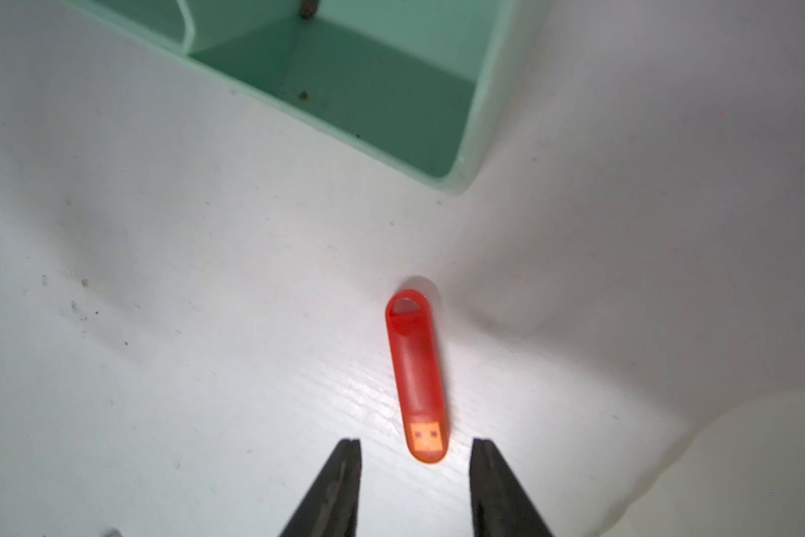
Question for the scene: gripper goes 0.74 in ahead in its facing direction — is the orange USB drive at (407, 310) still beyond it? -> yes
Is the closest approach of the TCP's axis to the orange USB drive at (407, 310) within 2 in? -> yes
